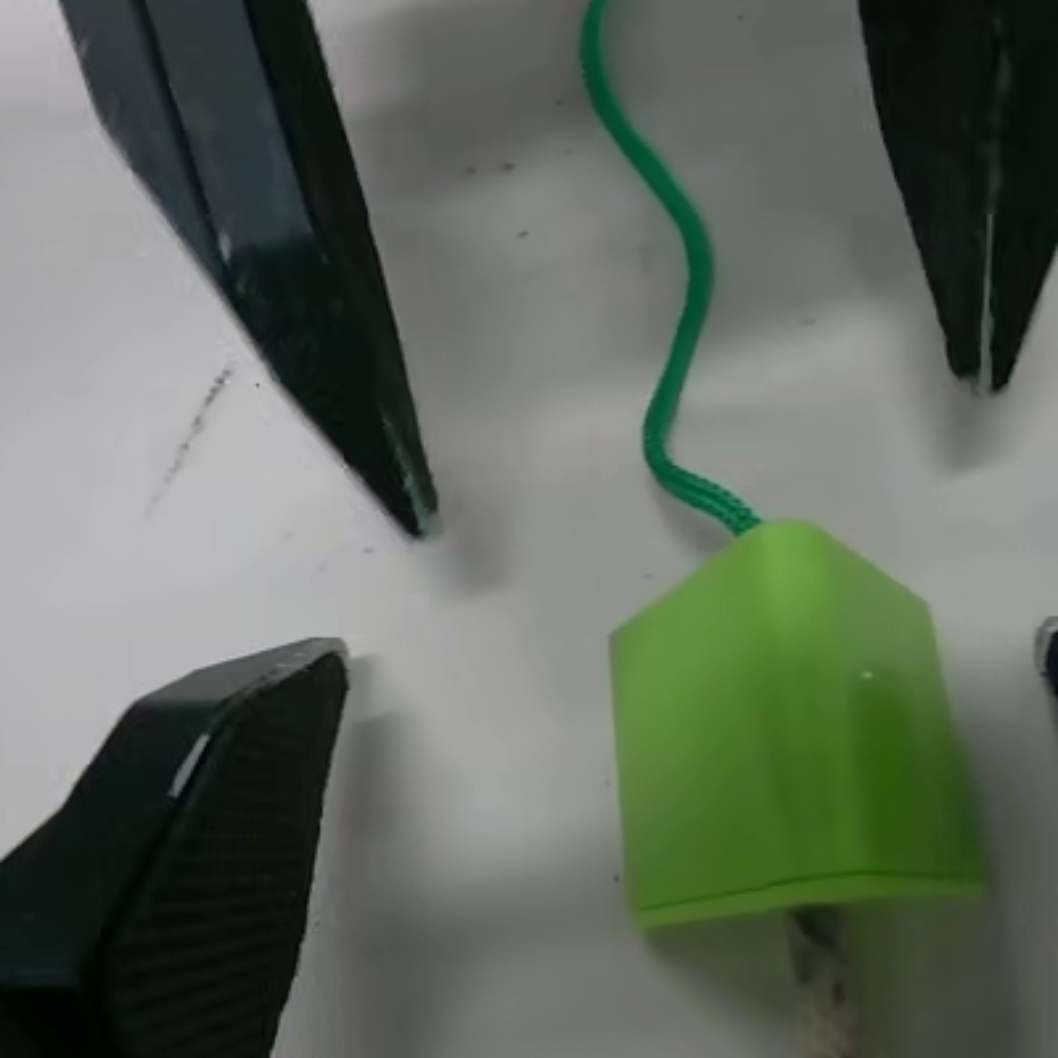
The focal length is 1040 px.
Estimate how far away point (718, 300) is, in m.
0.118
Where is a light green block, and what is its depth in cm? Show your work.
Location: (789, 755)
Opposite edges: (767, 526), (808, 902)
Apparent size = √((808 - 767)² + (902 - 526)²) = 378 px
Actual size ≈ 2.8 cm
Depth = focal length × actual size / apparent size = 1040 × 2.8 / 378 = 7.7 cm
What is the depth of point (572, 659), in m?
0.106
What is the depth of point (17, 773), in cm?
10.9
